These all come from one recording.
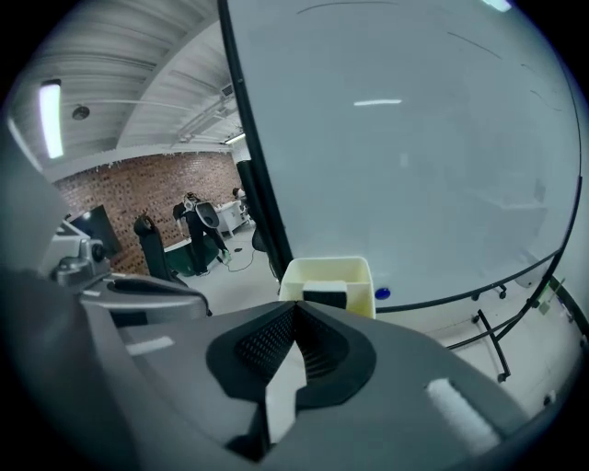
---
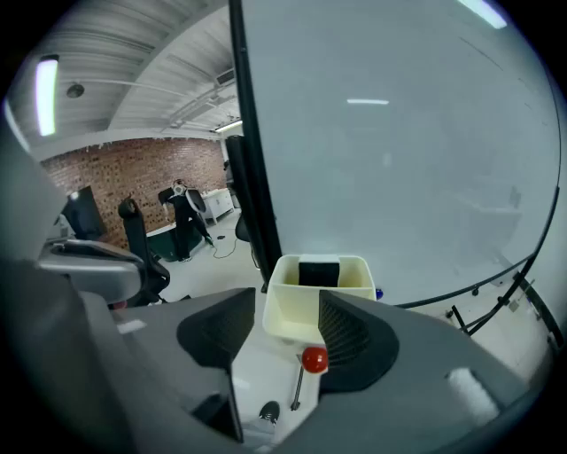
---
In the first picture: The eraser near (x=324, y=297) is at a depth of 0.15 metres.
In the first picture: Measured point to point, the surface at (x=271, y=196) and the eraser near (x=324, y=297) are 0.15 metres apart.
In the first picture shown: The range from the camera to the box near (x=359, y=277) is 0.20 metres.
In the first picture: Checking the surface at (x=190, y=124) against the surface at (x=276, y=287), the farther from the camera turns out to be the surface at (x=190, y=124).
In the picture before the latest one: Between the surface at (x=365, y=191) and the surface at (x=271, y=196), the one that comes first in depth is the surface at (x=365, y=191).
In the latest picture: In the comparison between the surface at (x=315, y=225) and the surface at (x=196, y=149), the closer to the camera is the surface at (x=315, y=225).
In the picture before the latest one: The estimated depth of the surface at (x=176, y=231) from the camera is 2.73 metres.
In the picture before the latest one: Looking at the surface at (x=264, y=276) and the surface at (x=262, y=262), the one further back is the surface at (x=262, y=262).
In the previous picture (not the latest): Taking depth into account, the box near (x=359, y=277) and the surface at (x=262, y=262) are 2.19 metres apart.
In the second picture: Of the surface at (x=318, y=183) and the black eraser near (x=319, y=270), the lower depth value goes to the surface at (x=318, y=183).
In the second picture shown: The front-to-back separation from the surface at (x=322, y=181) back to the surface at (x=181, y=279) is 1.54 metres.
